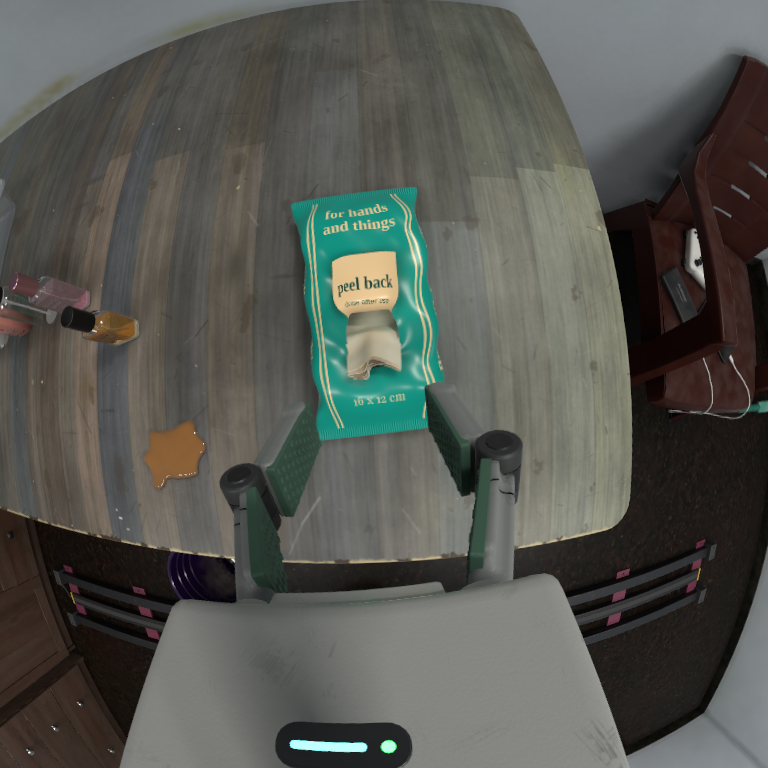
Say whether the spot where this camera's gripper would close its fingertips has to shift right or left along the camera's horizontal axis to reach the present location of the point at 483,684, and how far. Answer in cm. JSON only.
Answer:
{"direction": "right", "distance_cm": 2.0}

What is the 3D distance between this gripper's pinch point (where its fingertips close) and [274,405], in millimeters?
147

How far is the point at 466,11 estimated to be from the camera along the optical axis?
301 millimetres

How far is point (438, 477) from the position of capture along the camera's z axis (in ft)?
0.90

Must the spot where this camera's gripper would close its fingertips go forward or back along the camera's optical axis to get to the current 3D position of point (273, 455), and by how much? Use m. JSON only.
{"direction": "back", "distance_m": 0.033}

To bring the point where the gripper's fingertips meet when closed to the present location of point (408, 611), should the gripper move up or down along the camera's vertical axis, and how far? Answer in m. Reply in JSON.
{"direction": "down", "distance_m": 0.019}

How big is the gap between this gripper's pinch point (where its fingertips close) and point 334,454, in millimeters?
129

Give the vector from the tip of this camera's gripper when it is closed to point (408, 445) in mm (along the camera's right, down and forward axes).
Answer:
(25, 29, 120)

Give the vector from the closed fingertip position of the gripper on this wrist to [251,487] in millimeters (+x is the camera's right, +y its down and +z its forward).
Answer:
(-38, 15, -47)

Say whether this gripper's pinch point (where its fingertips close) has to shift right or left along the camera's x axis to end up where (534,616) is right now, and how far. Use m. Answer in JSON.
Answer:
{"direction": "right", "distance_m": 0.030}

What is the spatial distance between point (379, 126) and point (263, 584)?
37.2cm

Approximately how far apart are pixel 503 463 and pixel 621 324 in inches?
10.48

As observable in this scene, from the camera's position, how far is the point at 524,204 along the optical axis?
0.28 m

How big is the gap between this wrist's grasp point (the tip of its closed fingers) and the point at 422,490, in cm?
14.0

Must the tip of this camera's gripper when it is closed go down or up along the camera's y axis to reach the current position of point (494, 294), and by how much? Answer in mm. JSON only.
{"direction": "up", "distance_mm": 93}

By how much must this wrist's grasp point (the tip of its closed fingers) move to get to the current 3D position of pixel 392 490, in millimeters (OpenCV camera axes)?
(13, 65, 118)

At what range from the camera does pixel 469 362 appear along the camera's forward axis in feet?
0.92

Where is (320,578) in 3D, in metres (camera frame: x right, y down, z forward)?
(-0.196, 0.599, 0.981)

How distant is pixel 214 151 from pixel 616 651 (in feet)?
6.14

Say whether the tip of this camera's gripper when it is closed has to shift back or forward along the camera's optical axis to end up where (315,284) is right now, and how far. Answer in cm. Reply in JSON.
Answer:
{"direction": "forward", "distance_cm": 8.3}
